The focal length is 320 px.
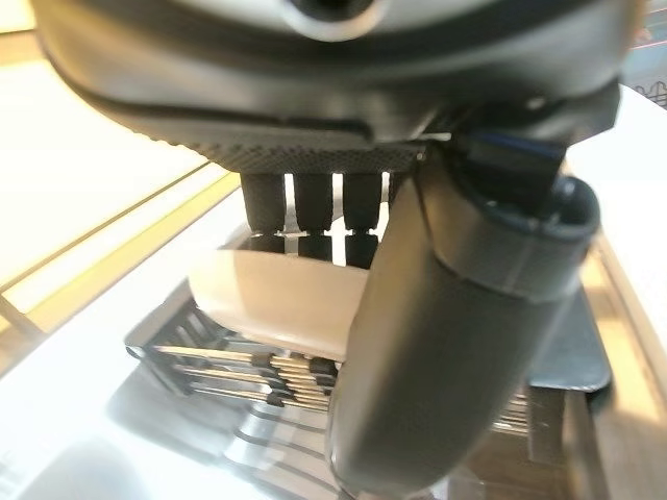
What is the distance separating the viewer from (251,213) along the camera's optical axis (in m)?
0.125

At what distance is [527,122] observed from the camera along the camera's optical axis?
0.169ft

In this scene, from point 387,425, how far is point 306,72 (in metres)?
0.079

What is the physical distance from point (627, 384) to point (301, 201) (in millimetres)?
166

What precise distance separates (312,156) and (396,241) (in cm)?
3.0

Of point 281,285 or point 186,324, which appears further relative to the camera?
point 186,324

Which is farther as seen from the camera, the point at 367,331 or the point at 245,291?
the point at 245,291

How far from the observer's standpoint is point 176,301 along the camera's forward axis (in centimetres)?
34.9

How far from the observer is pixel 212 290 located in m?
0.113

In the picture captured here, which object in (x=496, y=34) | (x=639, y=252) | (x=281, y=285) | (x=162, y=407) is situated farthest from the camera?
(x=162, y=407)

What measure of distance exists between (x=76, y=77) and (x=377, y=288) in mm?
65

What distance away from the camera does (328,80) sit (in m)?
0.047

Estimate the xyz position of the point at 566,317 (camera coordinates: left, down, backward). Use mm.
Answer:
(-128, 30, -184)

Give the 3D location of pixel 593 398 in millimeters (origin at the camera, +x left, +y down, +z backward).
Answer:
(-120, 64, -153)

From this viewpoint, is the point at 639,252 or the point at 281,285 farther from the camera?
the point at 639,252

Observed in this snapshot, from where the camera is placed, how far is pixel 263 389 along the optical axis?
0.942ft

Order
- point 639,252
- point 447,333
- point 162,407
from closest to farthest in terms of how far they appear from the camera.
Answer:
1. point 447,333
2. point 639,252
3. point 162,407

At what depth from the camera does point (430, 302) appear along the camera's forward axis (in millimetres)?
60

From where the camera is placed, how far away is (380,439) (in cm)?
8.5

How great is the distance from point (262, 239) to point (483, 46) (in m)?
0.104

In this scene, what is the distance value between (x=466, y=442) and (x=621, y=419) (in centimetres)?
11.0

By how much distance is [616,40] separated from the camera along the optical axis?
0.042 metres

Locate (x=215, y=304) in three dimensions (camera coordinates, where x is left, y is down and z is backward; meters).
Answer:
(0.046, 0.014, -0.113)
